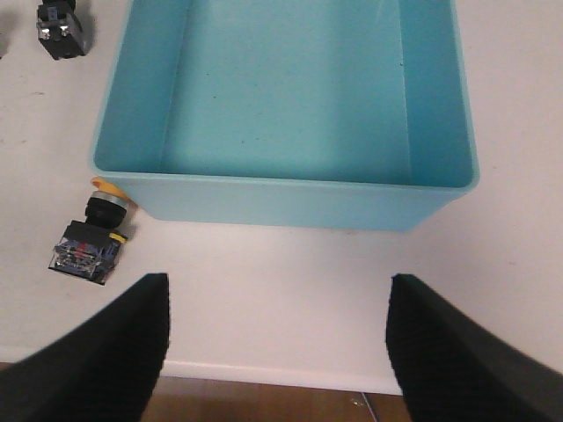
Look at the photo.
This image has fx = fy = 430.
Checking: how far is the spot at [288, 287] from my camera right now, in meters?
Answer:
0.344 m
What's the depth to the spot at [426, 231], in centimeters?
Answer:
36.1 cm
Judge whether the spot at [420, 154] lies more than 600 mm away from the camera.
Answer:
nope
